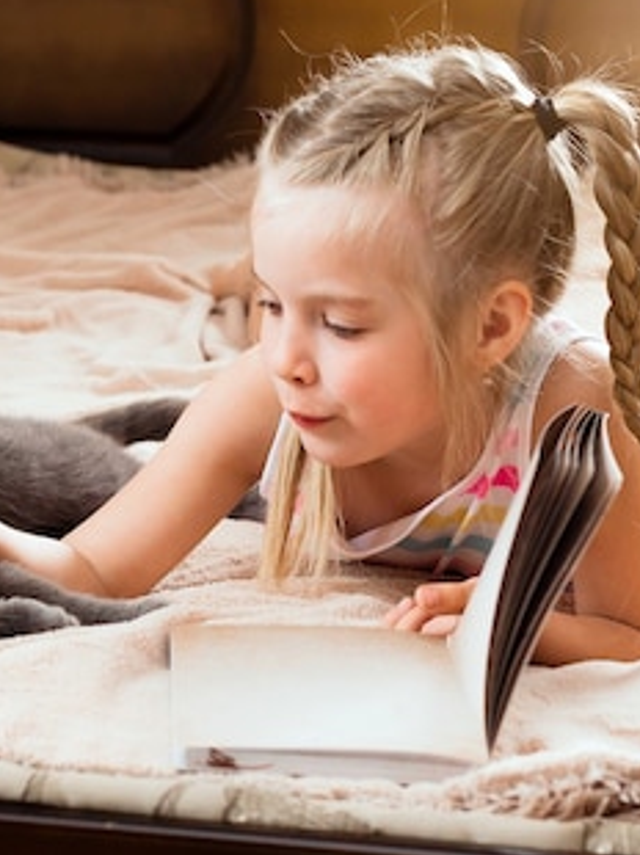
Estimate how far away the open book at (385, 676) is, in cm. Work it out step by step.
Edges: (173, 735), (619, 484)
Real size ≈ 28.1 cm
Size in the image = √((619 − 173)² + (735 − 484)²) = 512 px
Focal length ≈ 2230 px
Distance from the camera = focal length × real size ÷ size in the image = 2230 × 28.1 ÷ 512 = 122.4 cm
